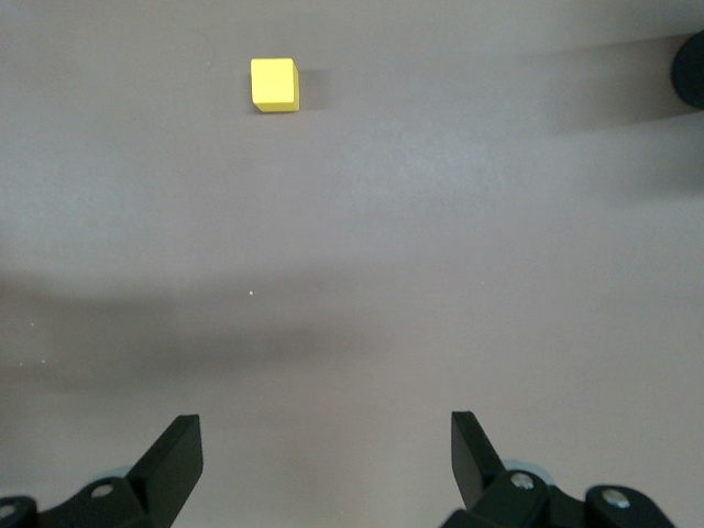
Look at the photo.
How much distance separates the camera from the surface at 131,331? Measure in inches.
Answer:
22.8 inches
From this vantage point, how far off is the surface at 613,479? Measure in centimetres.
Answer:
59.5 centimetres
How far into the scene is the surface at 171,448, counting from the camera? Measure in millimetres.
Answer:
126 millimetres
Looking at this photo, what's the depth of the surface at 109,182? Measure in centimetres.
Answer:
55.4 centimetres
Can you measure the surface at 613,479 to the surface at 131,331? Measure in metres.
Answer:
0.703 metres
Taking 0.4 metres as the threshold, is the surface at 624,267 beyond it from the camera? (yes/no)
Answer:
Yes
